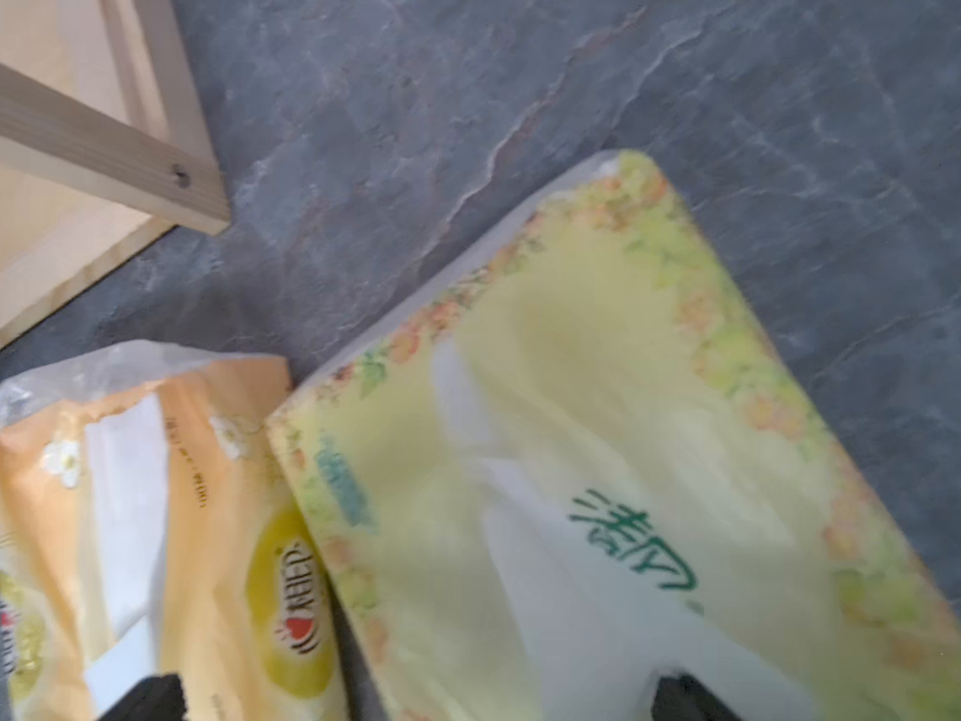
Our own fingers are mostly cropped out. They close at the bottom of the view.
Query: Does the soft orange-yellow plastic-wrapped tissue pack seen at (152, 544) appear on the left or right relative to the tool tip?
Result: left
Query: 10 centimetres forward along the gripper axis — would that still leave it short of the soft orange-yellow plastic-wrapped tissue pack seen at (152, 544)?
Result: no
